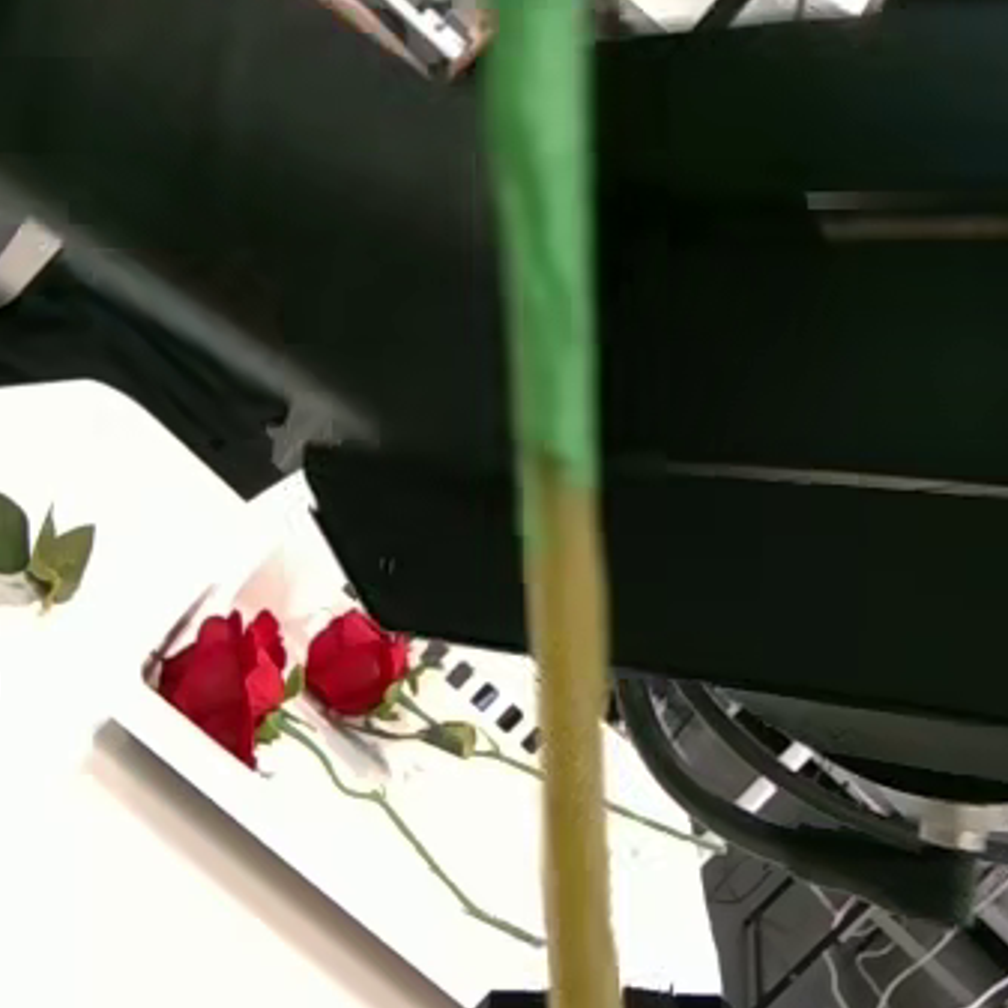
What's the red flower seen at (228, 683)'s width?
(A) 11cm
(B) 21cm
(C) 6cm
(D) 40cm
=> C
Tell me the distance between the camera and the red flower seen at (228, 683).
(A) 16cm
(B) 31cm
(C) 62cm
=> C
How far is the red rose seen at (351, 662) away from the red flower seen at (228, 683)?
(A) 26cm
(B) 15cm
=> B
